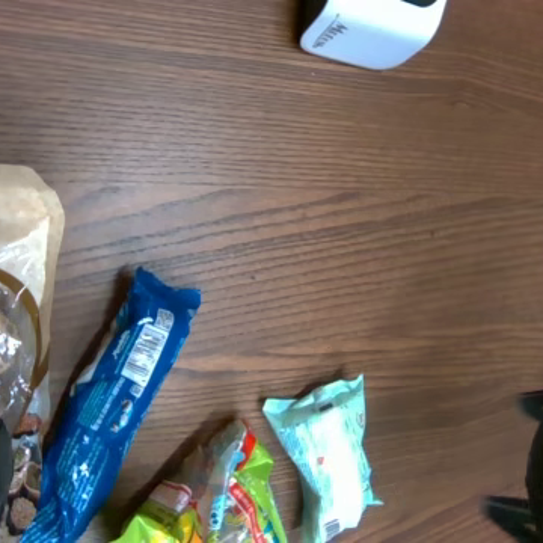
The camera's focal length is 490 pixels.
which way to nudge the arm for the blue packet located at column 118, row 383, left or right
left
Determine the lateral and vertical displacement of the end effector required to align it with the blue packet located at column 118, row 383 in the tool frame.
left by 8.6 centimeters, down by 11.6 centimeters
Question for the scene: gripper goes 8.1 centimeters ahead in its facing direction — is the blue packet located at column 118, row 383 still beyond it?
yes
